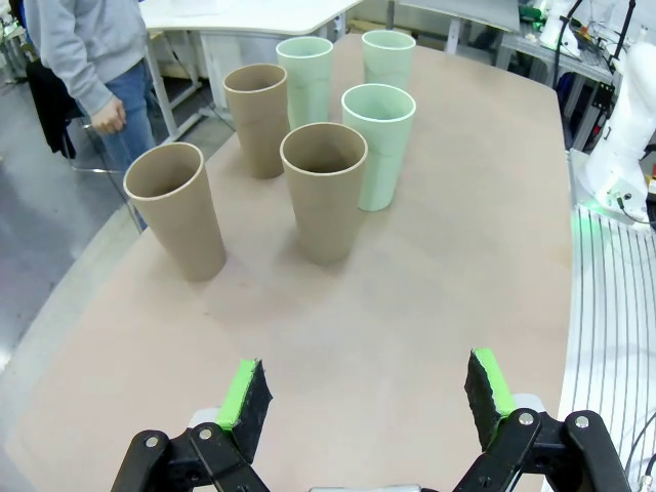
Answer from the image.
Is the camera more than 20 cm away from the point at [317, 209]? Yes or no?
Yes
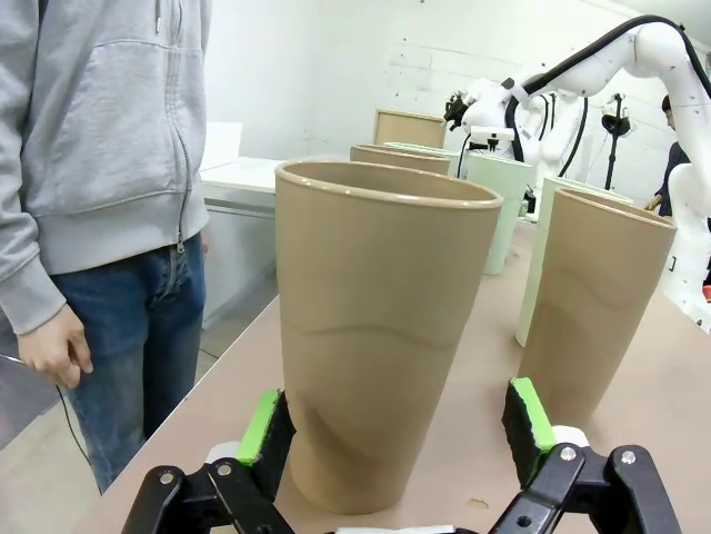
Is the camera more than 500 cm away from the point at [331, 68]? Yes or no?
No
